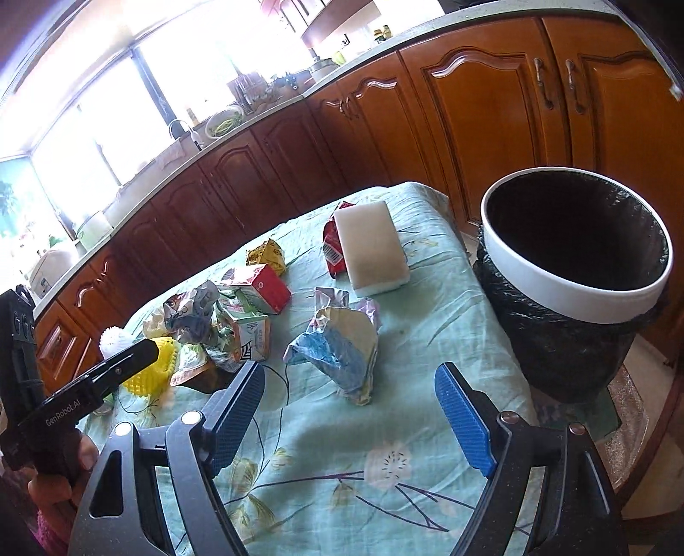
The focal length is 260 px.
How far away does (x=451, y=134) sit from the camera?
62.4 cm

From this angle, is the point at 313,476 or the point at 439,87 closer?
the point at 313,476

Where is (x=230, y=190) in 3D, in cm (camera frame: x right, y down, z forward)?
(-66.7, -59.0, 132.3)

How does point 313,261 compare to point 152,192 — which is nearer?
point 313,261

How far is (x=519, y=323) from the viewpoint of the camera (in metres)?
0.167

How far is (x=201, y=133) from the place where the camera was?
1401 millimetres

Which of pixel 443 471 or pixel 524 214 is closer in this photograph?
pixel 443 471

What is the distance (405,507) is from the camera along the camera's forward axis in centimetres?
10.5

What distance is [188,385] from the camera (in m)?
0.209

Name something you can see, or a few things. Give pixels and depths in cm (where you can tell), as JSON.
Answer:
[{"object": "yellow wrapper", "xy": [265, 255], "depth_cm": 30.4}, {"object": "red-and-white carton", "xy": [265, 287], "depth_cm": 26.2}, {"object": "crumpled blue-and-white paper", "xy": [338, 347], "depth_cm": 15.5}, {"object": "white block", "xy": [372, 252], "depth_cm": 21.3}, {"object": "bin", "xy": [573, 274]}, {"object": "red packet", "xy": [331, 248], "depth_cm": 28.1}]

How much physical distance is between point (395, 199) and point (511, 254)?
21.1cm

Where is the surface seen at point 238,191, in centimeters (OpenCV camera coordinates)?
(-62.4, -58.8, 134.6)

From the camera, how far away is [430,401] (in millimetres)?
143

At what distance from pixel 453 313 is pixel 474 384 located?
2.32 inches

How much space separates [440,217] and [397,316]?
157mm

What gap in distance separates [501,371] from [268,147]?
1.549 m

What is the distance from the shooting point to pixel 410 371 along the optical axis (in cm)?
16.5

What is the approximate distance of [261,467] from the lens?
15.1cm
